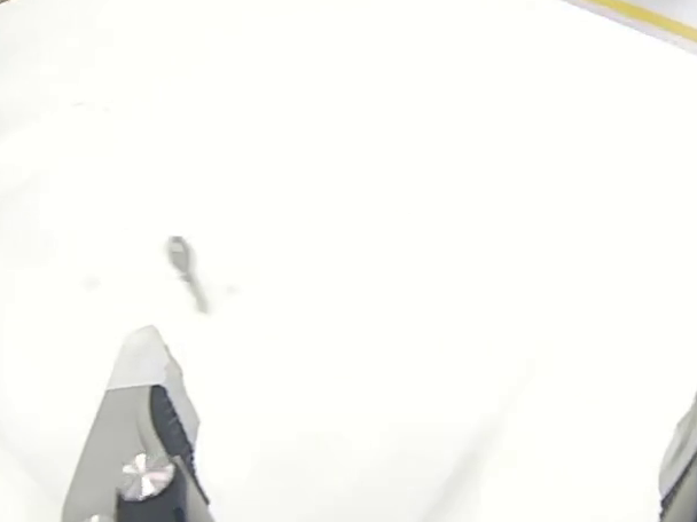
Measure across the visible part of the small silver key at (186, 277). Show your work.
Real span ≈ 3.6 cm
Edge pixels: (175, 237), (195, 305)
Span in pixels = sqrt((195 - 175)^2 + (305 - 237)^2) = 71 px
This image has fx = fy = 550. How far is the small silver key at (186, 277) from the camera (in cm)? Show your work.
Distance from the camera = focal length * real span / span in pixels = 550 * 3.6 / 71 = 27.9 cm
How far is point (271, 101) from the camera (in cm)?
37.8
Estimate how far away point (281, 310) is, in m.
0.269
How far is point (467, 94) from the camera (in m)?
0.382
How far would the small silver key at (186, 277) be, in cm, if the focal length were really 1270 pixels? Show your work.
Distance from the camera = focal length * real span / span in pixels = 1270 * 3.6 / 71 = 64.4 cm
